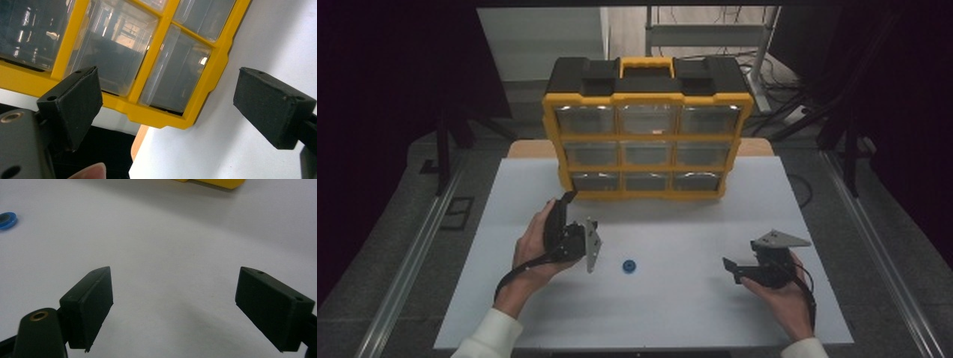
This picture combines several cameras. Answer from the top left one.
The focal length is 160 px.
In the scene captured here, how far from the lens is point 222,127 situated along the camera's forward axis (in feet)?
0.72

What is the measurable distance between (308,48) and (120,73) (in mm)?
205

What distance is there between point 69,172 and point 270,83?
4.270 ft

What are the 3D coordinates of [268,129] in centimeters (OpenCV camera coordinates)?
(5.1, 1.9, 7.6)

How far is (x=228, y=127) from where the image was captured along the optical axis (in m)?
0.21

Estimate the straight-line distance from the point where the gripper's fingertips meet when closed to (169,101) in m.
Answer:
0.14

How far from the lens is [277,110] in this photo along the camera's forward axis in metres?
0.07

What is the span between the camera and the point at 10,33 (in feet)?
0.54

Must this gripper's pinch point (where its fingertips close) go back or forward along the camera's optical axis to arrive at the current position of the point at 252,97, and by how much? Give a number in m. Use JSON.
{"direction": "back", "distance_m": 0.022}

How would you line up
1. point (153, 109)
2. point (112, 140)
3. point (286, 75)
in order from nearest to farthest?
point (286, 75)
point (153, 109)
point (112, 140)

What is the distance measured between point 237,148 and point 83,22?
9.00 inches

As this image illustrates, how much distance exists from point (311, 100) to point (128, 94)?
18.7 centimetres

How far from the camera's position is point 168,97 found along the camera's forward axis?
0.24 meters

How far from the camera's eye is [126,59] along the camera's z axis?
208 millimetres

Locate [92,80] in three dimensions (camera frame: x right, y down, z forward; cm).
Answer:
(-3.7, -0.5, 9.0)

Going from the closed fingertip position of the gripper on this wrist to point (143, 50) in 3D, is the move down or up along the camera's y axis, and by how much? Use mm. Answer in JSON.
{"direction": "up", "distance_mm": 47}

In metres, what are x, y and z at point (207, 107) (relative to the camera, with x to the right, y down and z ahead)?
(0.077, 0.029, 0.256)

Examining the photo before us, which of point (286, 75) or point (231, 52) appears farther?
point (231, 52)

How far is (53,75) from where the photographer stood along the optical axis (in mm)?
180

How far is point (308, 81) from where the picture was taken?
0.497 ft

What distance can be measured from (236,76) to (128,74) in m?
0.15

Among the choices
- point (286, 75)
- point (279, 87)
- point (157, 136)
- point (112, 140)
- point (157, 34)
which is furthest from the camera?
point (112, 140)

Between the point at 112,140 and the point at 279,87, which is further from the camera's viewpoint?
the point at 112,140

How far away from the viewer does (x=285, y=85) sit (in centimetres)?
7.3

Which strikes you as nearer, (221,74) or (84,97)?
(84,97)

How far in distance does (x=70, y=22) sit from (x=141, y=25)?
0.08 meters

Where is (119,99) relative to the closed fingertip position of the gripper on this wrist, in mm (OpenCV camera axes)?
(-55, 18, 103)
